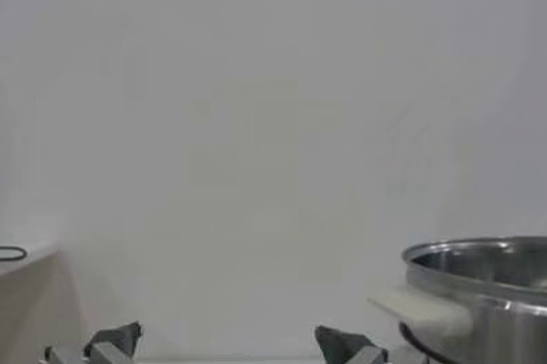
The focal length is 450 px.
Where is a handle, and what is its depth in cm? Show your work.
Location: (419, 308)
Endpoints: (376, 295), (470, 328)
Size in pixels = sqrt((470 - 376)^2 + (328 - 295)^2) = 100 px
True size: about 8.1 cm
Depth = focal length * true size / size in pixels = 450 * 8.1 / 100 = 36.5 cm
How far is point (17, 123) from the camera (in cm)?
73.0
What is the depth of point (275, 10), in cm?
68.3
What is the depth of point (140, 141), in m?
0.716
